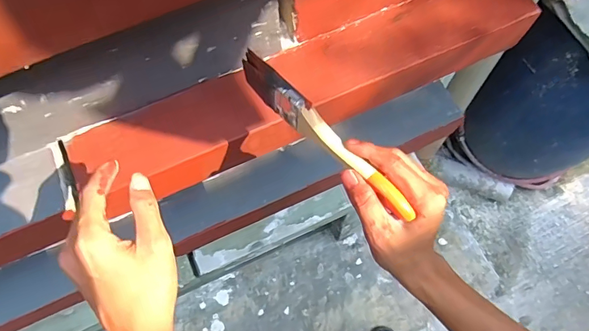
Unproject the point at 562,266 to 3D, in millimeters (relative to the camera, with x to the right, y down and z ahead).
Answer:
(961, 362, 1494)

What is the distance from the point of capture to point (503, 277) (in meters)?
1.483

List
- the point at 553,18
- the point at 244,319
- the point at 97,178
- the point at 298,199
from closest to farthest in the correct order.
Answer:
the point at 97,178 → the point at 298,199 → the point at 553,18 → the point at 244,319

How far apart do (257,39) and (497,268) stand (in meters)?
1.380

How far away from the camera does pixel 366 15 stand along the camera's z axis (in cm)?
51.9

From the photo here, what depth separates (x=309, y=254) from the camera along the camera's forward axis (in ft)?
4.835

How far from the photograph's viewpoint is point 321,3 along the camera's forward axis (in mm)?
473

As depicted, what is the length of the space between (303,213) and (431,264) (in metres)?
0.645

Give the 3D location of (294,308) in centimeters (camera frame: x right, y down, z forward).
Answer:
(0.1, 48.9, 142.3)

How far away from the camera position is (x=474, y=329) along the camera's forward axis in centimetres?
37.2

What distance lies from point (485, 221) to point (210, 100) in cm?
136.2

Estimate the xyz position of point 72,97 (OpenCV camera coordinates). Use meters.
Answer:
(-0.229, -0.070, 0.430)

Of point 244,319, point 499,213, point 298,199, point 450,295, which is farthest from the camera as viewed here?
point 499,213

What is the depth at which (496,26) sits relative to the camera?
52.4 cm

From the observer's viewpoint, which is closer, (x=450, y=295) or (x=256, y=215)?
(x=450, y=295)

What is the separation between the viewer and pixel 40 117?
1.419ft

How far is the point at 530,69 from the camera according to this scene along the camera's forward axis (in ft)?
3.414

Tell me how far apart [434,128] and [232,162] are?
45.7 cm

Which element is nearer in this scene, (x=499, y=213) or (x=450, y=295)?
(x=450, y=295)

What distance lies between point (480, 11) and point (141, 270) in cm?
49.3

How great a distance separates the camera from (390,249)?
348mm

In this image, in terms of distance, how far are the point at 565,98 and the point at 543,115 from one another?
9.3 cm

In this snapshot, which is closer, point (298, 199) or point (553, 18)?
point (298, 199)
